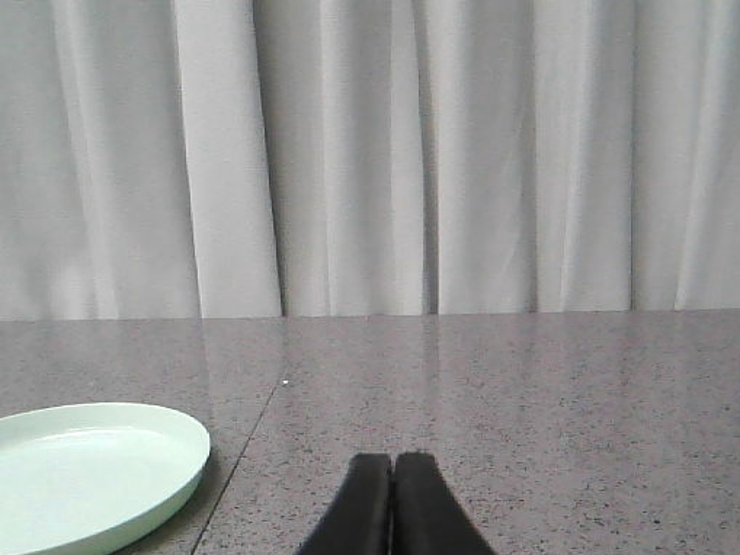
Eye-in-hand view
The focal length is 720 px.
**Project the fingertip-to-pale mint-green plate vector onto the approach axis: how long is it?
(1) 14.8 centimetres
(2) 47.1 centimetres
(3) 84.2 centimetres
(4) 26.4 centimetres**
4

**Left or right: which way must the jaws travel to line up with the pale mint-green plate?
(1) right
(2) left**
2

